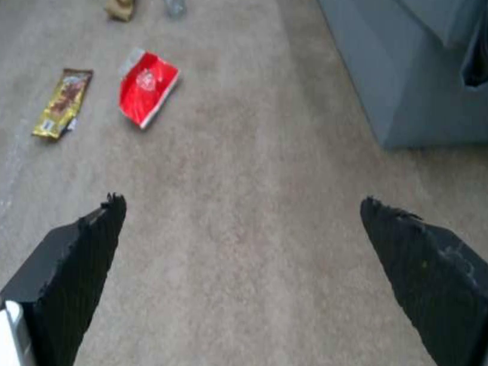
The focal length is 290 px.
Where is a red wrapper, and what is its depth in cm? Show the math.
Pixel: (150, 77)
Edge pixels: (123, 113), (159, 58)
Span in the image = √((159 - 123)² + (113 - 58)²) = 66 px
True span ≈ 13.8 cm
Distance = focal length · true span / span in the image = 290 · 13.8 / 66 = 60.6 cm
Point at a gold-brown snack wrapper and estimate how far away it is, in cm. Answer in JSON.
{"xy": [66, 100], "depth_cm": 65.6}
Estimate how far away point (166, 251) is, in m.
0.453
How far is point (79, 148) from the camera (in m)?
0.591
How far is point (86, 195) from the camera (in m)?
0.524
